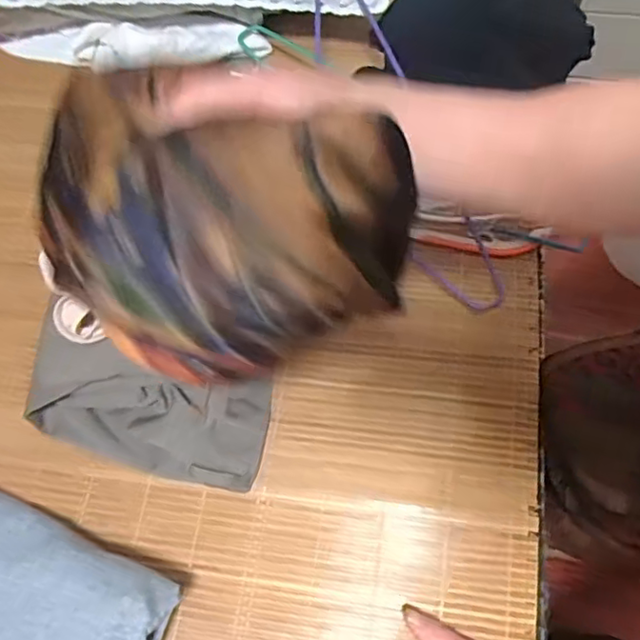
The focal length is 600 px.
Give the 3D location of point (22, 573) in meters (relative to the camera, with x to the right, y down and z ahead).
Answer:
(-0.211, 0.180, 0.428)

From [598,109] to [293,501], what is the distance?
358 millimetres

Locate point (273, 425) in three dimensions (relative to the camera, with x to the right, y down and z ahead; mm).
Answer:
(-40, 92, 526)

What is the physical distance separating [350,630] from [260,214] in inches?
13.54

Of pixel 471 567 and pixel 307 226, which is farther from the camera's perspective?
pixel 471 567

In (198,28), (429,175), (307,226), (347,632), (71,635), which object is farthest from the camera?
(198,28)

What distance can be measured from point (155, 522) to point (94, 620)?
3.79 inches

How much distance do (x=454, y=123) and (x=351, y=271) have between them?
0.107 m

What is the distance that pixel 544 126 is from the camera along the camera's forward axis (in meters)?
0.312

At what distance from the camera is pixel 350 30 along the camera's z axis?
2.295 feet

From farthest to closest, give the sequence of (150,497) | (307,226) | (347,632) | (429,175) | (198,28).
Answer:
(198,28) → (150,497) → (347,632) → (429,175) → (307,226)

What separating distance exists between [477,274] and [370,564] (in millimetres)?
273

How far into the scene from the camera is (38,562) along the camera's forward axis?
1.418ft

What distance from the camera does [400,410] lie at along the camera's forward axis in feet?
1.711

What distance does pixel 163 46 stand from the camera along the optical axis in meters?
0.690

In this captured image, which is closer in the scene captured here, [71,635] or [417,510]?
[71,635]

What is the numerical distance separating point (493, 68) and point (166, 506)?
1.730 feet

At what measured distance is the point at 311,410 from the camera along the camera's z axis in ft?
1.732

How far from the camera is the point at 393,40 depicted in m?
0.614

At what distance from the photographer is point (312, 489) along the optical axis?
1.641 feet

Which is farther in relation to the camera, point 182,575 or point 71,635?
point 182,575

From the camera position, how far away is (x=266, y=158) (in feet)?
0.874

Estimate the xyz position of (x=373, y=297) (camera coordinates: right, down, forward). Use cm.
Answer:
(2.5, -1.0, 27.8)
